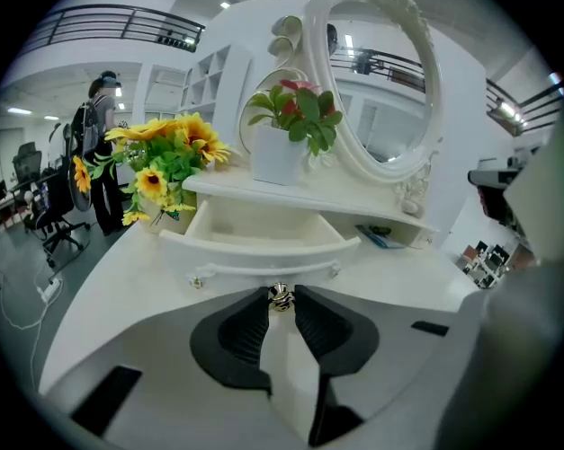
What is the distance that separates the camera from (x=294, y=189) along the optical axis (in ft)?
0.59

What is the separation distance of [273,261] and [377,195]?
386mm

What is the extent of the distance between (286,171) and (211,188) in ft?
0.31

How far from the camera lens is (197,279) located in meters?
0.10

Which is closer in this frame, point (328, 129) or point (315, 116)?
point (315, 116)

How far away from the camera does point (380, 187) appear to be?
32.7 cm

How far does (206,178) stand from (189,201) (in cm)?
3.6

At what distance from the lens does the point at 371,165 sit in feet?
0.91

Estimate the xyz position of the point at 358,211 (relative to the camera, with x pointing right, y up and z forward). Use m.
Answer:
(0.119, 0.021, 0.195)

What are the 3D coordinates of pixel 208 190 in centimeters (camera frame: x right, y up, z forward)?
(-7.7, 3.6, 13.0)

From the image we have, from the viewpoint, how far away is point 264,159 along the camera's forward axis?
0.520 ft

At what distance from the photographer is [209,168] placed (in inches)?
7.16

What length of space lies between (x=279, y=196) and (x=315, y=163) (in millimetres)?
170

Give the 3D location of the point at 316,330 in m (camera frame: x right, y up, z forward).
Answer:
(0.022, -0.069, 0.074)

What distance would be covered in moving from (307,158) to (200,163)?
19.5 cm

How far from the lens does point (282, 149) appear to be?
0.15 m

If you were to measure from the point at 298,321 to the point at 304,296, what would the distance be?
0.03 metres

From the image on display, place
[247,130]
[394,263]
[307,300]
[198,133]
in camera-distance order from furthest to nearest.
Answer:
[394,263], [247,130], [198,133], [307,300]

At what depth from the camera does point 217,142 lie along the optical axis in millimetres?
188

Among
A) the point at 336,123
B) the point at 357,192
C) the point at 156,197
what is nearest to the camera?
the point at 156,197

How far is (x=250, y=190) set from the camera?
138 millimetres

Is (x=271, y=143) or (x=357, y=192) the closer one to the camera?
(x=271, y=143)
